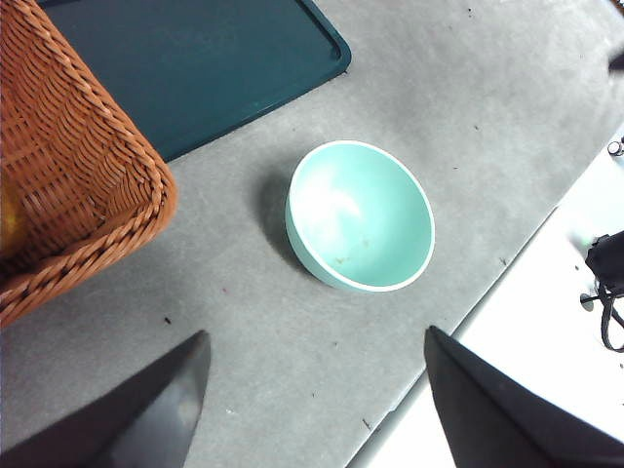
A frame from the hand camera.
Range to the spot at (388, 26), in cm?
50.9
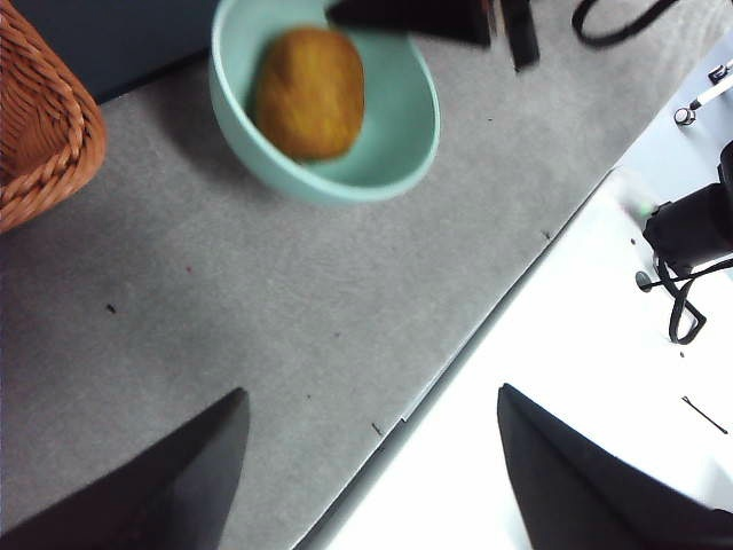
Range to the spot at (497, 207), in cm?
40.9
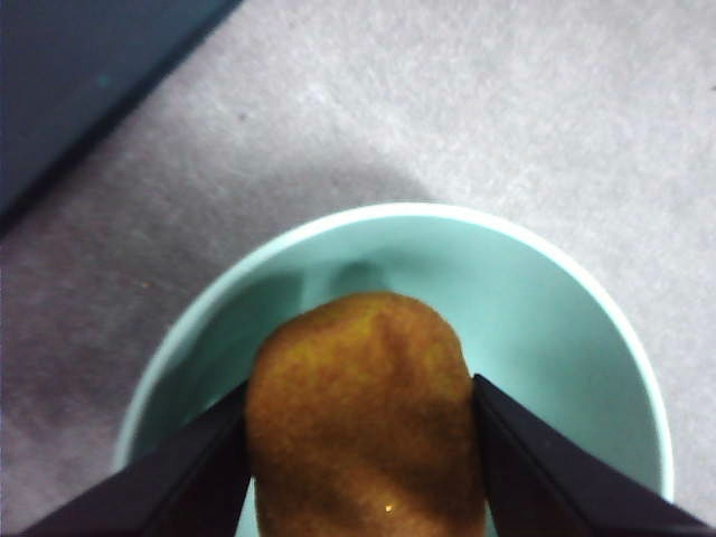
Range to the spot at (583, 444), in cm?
13.8
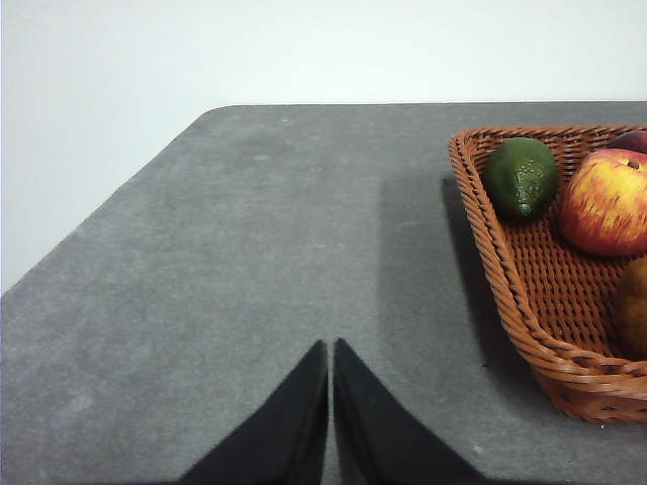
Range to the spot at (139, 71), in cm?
70.3
